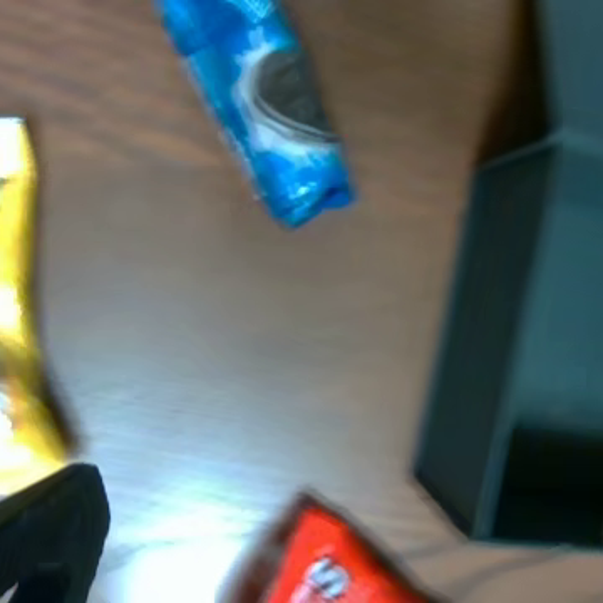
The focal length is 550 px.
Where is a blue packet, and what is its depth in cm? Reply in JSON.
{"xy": [235, 41], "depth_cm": 23.7}
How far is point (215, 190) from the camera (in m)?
0.27
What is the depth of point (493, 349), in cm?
25.2
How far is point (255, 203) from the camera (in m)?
0.28
